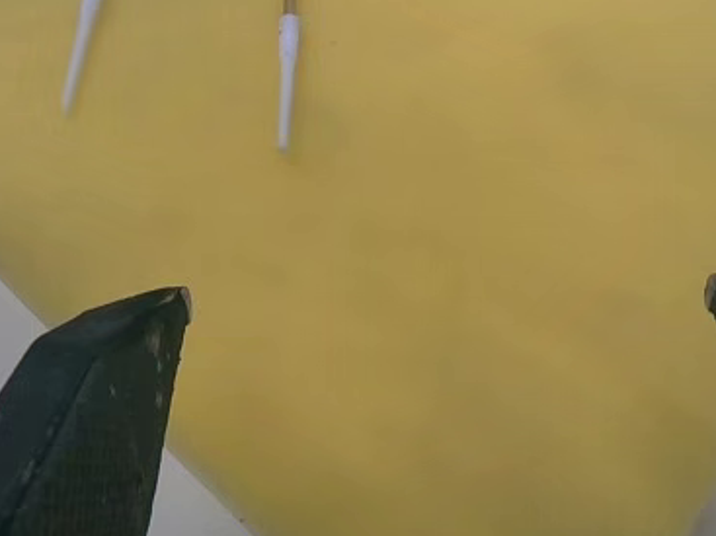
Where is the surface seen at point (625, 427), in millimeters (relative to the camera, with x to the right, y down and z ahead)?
(51, 30, 143)

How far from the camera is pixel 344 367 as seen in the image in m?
0.151

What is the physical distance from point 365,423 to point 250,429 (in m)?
0.022

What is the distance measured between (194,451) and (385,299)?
0.156ft

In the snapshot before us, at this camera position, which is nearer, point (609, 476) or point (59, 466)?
point (59, 466)

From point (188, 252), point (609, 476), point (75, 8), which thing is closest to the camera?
point (609, 476)

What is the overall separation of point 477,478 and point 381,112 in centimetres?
8.7

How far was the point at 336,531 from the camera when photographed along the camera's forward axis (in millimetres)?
137

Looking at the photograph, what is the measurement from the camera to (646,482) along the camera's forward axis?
0.138 meters

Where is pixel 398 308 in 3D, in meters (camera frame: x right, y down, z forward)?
(0.009, 0.008, 0.156)

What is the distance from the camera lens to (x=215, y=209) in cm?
16.8

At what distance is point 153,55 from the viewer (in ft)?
0.621

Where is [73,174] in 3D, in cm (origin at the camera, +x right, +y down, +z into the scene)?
(-6.4, -2.1, 17.3)

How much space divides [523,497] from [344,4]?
0.428 feet

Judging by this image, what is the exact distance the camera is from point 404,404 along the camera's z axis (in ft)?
0.482

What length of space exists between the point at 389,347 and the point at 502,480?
1.30 inches

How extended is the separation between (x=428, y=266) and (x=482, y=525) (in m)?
0.053

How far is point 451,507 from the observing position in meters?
0.137

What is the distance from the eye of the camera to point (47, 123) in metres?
0.180

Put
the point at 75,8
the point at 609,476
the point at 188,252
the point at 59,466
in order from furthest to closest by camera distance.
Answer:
1. the point at 75,8
2. the point at 188,252
3. the point at 609,476
4. the point at 59,466

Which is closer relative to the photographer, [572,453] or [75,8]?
[572,453]

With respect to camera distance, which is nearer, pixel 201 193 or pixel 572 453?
pixel 572 453

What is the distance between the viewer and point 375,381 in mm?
149
